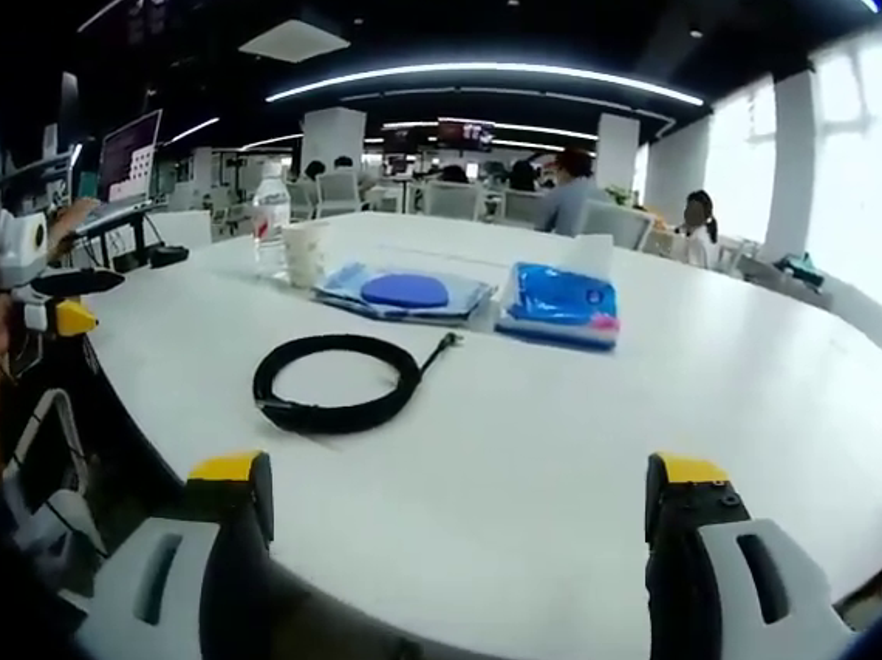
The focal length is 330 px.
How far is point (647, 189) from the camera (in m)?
5.330
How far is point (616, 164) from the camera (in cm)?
497.2
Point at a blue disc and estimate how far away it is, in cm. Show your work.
Location: (404, 291)
Endpoints: (361, 290), (446, 290)
Apparent size = 446 − 361 = 85 px
Actual size ≈ 10.5 cm
Distance from the camera = focal length × actual size ÷ apparent size = 330 × 10.5 ÷ 85 = 40.8 cm
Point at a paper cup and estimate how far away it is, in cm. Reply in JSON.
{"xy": [304, 255], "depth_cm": 40.7}
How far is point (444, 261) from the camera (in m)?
0.608
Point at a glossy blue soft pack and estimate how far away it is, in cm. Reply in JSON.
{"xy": [559, 300], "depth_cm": 33.6}
